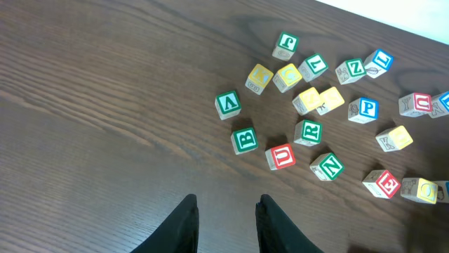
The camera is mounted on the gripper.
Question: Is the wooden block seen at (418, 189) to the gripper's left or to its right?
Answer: Right

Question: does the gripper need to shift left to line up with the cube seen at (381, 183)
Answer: Nope

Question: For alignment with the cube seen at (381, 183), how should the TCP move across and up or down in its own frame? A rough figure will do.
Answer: 22 centimetres right; 14 centimetres down

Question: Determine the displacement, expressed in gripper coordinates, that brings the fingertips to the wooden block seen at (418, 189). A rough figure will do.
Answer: 28 centimetres right; 15 centimetres down; 18 centimetres forward

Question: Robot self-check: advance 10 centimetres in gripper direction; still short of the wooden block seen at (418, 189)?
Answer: Yep

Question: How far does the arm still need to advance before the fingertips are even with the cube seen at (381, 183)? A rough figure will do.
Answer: 19 centimetres

